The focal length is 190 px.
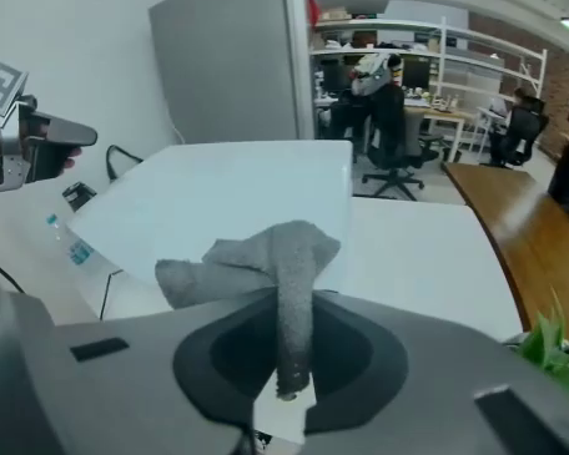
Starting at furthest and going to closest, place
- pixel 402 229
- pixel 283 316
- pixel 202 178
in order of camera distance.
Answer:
1. pixel 402 229
2. pixel 202 178
3. pixel 283 316

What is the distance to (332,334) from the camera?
8.0 cm

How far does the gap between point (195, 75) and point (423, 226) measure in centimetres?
87.6

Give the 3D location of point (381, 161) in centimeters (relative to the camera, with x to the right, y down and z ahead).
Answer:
(76.7, -50.8, 131.0)

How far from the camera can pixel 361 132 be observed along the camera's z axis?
1917 millimetres

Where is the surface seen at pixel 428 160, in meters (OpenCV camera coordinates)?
(1.160, -0.507, 1.202)

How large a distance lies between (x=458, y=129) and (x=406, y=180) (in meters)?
0.88

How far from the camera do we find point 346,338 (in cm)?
7.2

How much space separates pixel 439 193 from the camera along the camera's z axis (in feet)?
4.89

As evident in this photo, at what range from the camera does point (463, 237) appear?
14.92 inches

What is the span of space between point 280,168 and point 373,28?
11.668 feet

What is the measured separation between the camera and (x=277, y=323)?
9.4 cm

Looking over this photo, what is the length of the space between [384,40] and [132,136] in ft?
11.84

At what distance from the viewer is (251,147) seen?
1.047ft

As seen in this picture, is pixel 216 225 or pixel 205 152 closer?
pixel 216 225

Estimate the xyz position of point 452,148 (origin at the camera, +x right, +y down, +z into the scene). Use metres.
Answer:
(1.826, -0.790, 1.479)

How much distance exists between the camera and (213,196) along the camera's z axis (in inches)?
8.84

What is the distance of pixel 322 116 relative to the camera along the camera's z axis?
1.87m

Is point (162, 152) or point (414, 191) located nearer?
point (162, 152)

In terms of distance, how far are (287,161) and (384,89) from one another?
4.165ft

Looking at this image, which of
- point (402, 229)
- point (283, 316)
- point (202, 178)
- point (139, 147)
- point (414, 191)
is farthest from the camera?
point (414, 191)

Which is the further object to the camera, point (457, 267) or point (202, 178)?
point (457, 267)

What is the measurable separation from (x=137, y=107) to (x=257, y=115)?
49.9cm
